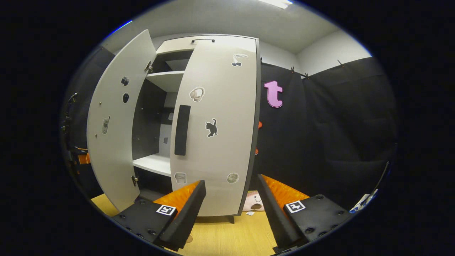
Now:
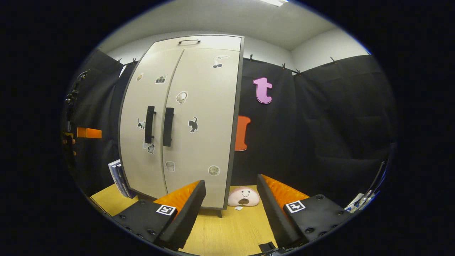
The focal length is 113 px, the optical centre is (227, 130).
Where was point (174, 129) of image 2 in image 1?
[189, 132]
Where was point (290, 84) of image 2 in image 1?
[300, 87]
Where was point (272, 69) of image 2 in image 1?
[282, 73]
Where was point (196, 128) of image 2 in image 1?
[214, 131]
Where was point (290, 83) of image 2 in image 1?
[299, 87]
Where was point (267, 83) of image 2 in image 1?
[278, 86]
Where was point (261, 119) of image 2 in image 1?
[273, 123]
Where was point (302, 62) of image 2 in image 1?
[309, 65]
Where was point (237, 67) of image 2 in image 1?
[255, 66]
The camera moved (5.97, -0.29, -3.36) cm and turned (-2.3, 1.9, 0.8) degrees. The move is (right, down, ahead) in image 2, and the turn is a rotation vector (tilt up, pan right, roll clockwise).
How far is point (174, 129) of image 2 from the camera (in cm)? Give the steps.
Same point in image 1: (189, 132)
Lens distortion: too large to triangulate
Depth by eye ≈ 37.8 cm
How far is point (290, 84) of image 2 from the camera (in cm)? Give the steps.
Same point in image 1: (300, 87)
Lens distortion: too large to triangulate
Depth by eye ≈ 99.3 cm
